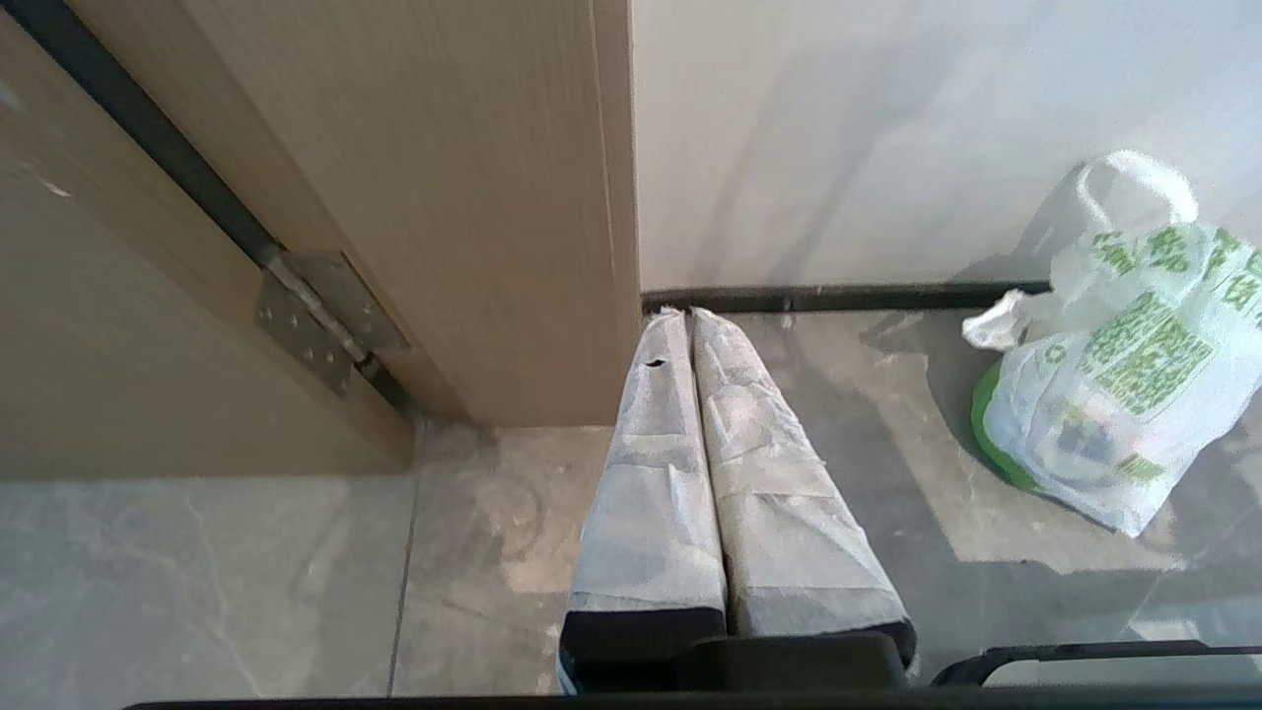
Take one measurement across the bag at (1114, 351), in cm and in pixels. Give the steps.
True size ≈ 30.1 cm
Edge pixels: (1014, 483), (1212, 224)
Size in pixels = √((1212 − 1014)² + (483 − 224)²) = 326 px
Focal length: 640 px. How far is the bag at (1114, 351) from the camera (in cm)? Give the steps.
Depth = focal length × true size ÷ size in pixels = 640 × 30.1 ÷ 326 = 59.1 cm
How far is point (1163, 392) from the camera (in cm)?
57.2
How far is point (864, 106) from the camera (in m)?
0.530
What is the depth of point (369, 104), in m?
0.321
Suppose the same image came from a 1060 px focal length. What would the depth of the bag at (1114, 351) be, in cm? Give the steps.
Depth = focal length × true size ÷ size in pixels = 1060 × 30.1 ÷ 326 = 97.9 cm
